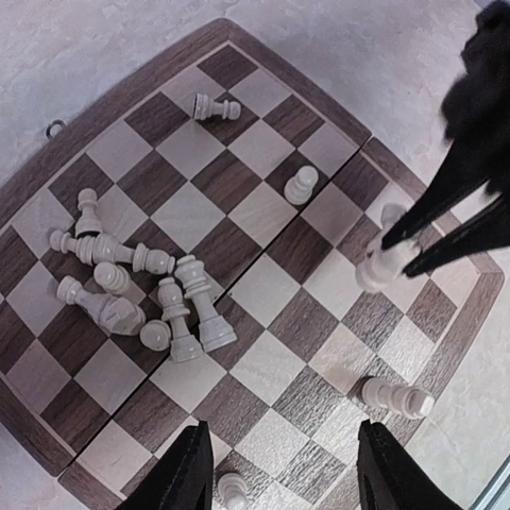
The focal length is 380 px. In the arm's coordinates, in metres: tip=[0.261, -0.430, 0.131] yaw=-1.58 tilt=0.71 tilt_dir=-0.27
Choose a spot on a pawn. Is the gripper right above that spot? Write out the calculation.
Pawn: at (298, 190)
Spot straight below the gripper: (242, 394)
Error right in the image ≈ 0.029 m
Error up in the image ≈ 0.109 m
Image right, in the arm's axes = (cos(yaw), sin(yaw)) = (cos(-1.58), sin(-1.58)) = (-0.009, -1.000)
Image up, in the arm's axes = (-sin(yaw), cos(yaw)) = (1.000, -0.009)
Move = error right * image right + error up * image up = 0.029 * (-0.009, -1.000) + 0.109 * (1.000, -0.009) = (0.109, -0.030) m
Target = tip + move = (0.261, -0.430) + (0.109, -0.030) = (0.370, -0.460) m
Distance to move = sqrt(0.109^2 + (-0.030)^2) = 0.113 m
Lined up (within 0.02 m)? 0.113 >= 0.02, so no
